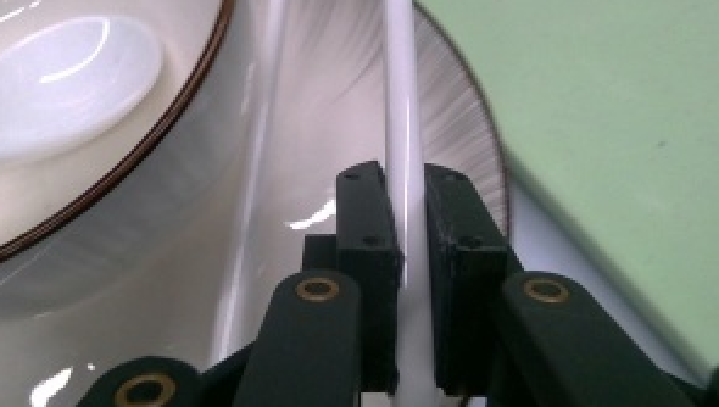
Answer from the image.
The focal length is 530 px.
- Need depth of the plate at (198, 249) from the camera.
A. 10.3 centimeters B. 14.6 centimeters C. 7.3 centimeters
- B
- How far does the point at (318, 20) lie from the point of view of this shot?
A. 3.9 centimeters B. 16.0 centimeters C. 7.9 centimeters D. 32.2 centimeters
- B
- Nearer to camera: the point at (508, 305), or the white spoon at (37, 91)?
A. the point at (508, 305) B. the white spoon at (37, 91)
- A
- What distance separates the point at (710, 3) from the camera?
A. 6.1 centimeters B. 12.6 centimeters C. 18.1 centimeters D. 8.8 centimeters
- C
- Tell me which of the point at (639, 196) and the point at (391, 337) sits nearer to the lens.
A. the point at (391, 337) B. the point at (639, 196)
- A
- Depth to the point at (449, 215), please.
A. 8.5 centimeters B. 12.0 centimeters
- A
